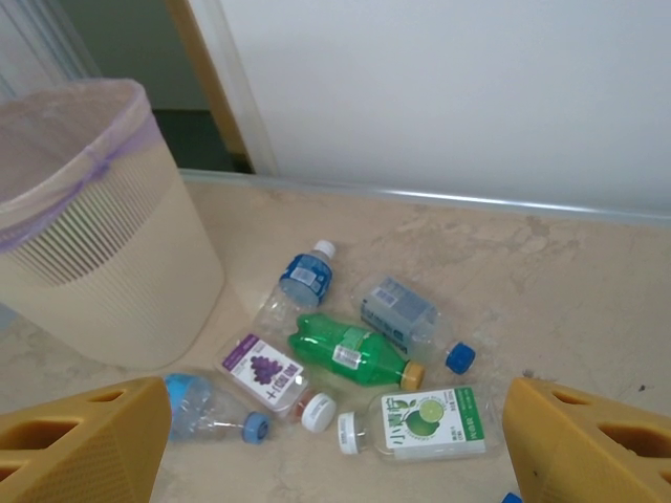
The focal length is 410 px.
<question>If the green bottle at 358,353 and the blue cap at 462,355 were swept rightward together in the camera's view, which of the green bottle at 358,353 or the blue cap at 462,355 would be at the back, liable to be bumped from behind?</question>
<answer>the green bottle</answer>
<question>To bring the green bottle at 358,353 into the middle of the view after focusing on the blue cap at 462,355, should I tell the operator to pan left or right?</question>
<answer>left</answer>
